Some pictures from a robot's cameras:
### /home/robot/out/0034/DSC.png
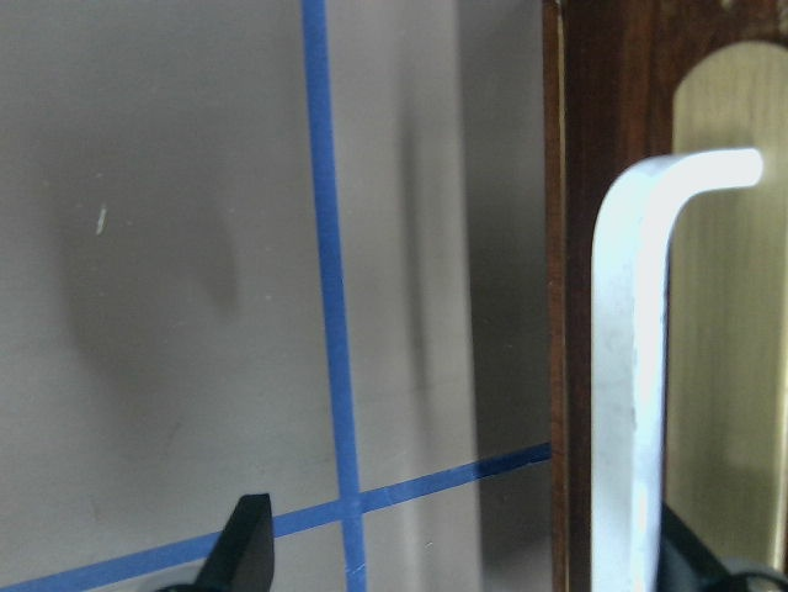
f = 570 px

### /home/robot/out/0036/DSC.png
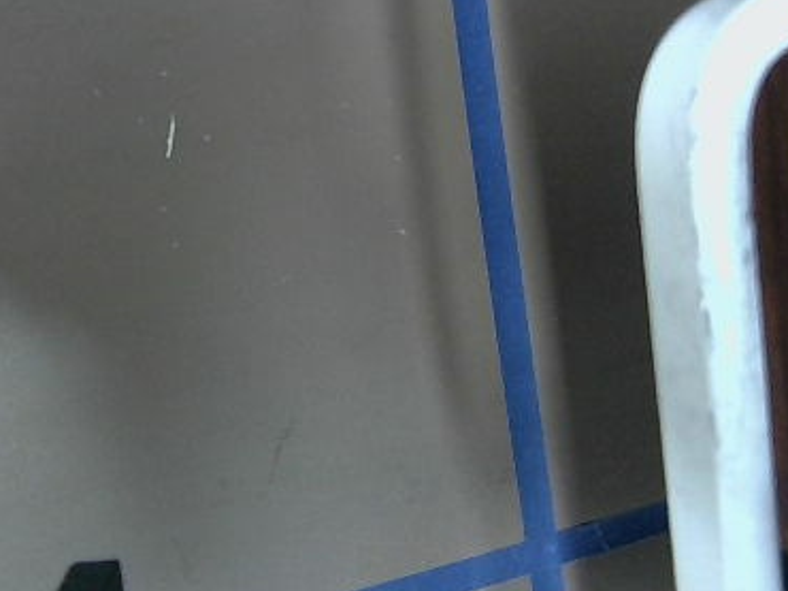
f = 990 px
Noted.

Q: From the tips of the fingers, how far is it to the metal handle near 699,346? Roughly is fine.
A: I'd put it at 64 mm.
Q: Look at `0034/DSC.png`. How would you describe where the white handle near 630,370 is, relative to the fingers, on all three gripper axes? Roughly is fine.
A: The move is 39 mm right, 45 mm up and 30 mm back.
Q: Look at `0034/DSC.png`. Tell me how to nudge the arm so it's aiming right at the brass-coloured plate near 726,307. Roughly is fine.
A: You'd go 68 mm right and 57 mm up.
